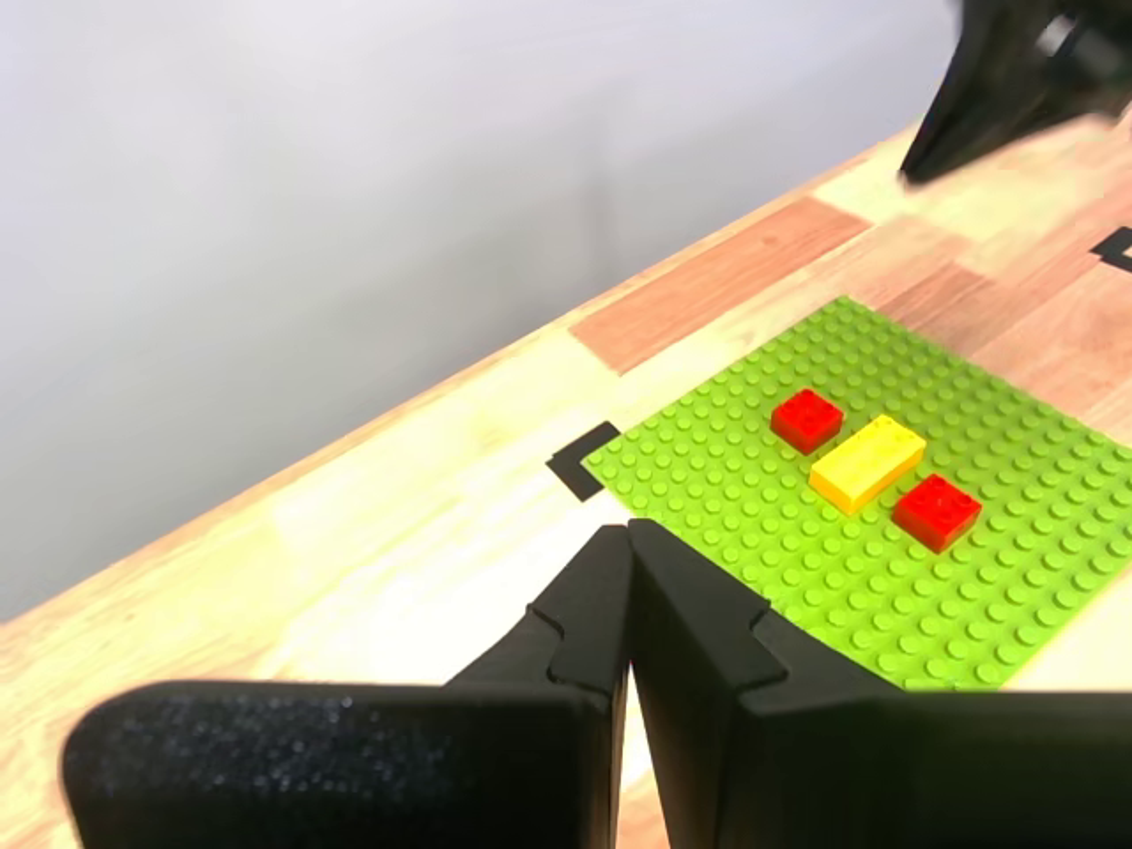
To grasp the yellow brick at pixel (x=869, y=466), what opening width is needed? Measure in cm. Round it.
4 cm
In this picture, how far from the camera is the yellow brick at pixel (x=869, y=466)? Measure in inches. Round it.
16 in
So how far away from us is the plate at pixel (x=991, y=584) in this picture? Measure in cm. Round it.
37 cm
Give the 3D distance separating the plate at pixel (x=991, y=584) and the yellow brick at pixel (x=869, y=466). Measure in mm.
89 mm
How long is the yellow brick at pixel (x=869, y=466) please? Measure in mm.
70 mm
